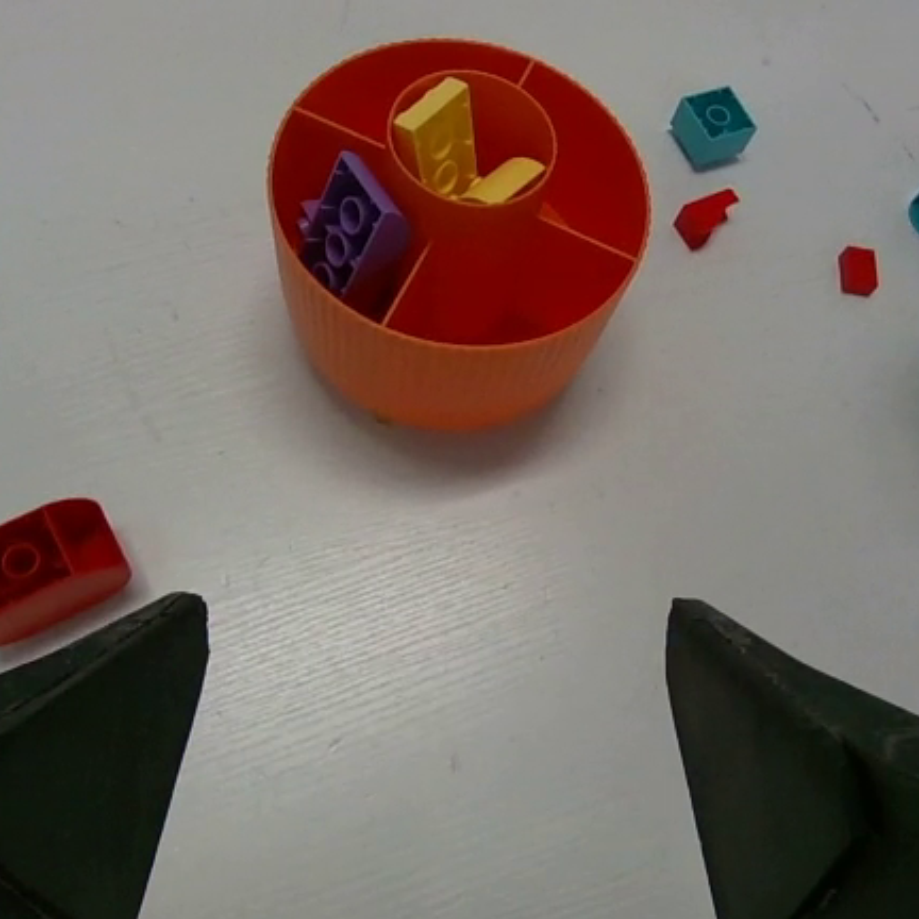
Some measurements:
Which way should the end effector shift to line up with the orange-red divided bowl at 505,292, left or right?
Right.
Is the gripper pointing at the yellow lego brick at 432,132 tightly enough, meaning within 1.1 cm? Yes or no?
No.
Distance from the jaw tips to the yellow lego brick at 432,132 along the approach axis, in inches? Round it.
About 9 in.
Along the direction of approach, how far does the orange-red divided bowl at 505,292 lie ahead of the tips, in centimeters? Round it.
About 21 cm.
